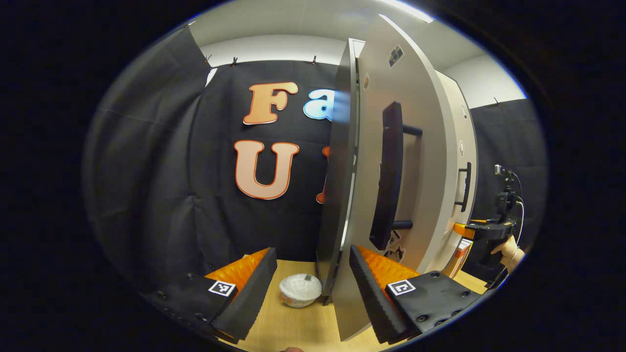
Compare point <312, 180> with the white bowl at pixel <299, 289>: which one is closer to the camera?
white bowl at pixel <299, 289>
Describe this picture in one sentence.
A fisheye view past two black and orange gripper fingers shows a round white object on a wooden surface beside an open grey door, with large letters on a black curtain behind.
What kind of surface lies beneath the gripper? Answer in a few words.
A light wooden surface
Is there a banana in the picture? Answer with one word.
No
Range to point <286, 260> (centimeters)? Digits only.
83.9
